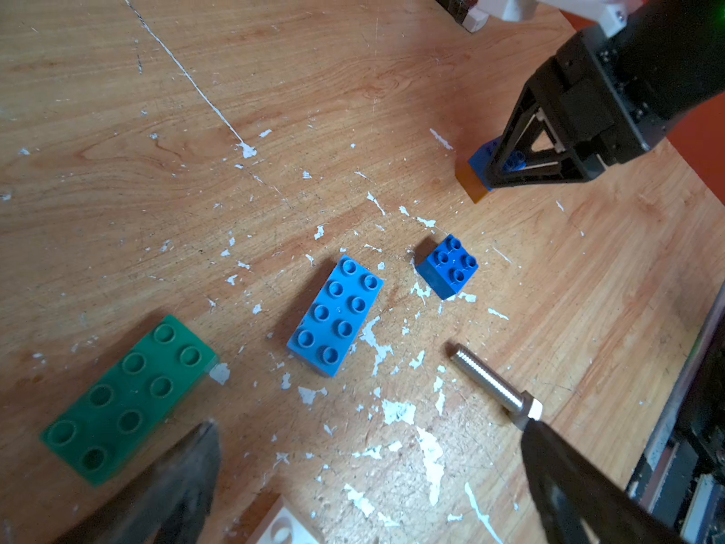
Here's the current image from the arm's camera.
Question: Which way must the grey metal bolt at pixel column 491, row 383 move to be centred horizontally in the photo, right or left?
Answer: left

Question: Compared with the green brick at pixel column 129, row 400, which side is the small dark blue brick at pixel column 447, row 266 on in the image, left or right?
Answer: right

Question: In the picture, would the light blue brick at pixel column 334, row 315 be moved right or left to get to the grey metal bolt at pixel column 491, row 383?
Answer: right

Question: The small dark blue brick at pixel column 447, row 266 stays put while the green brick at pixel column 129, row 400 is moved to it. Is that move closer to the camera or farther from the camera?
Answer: farther

